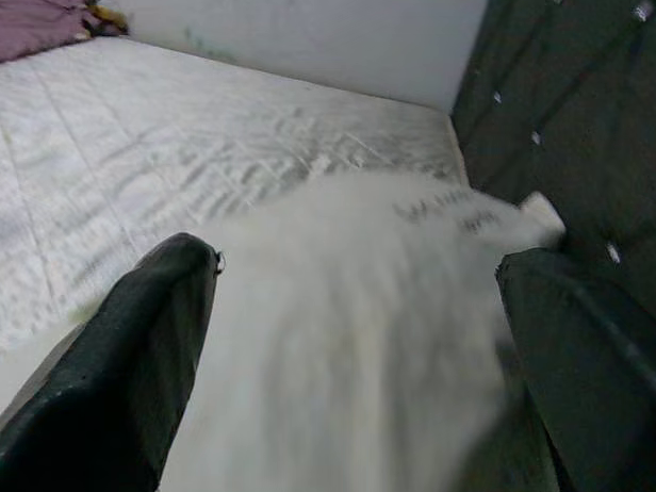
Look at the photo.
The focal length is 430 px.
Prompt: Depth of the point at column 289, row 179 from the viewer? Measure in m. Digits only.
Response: 0.783

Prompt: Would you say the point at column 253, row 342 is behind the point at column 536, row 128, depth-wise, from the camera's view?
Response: no

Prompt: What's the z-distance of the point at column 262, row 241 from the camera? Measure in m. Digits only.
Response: 0.338

